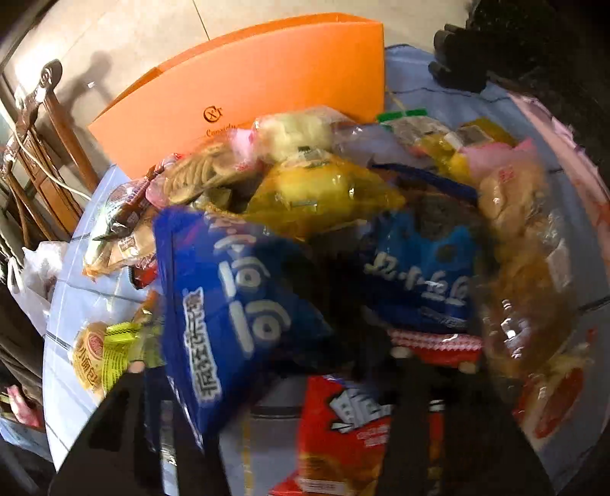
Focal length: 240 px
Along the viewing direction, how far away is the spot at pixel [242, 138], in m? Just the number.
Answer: 0.149
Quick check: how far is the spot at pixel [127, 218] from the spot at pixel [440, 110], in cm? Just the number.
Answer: 34.7
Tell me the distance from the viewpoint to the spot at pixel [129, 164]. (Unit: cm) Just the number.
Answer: 22.4
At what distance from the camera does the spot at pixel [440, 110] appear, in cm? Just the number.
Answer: 21.2
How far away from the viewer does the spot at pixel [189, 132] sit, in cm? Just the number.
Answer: 20.5
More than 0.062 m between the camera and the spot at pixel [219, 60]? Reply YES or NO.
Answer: YES
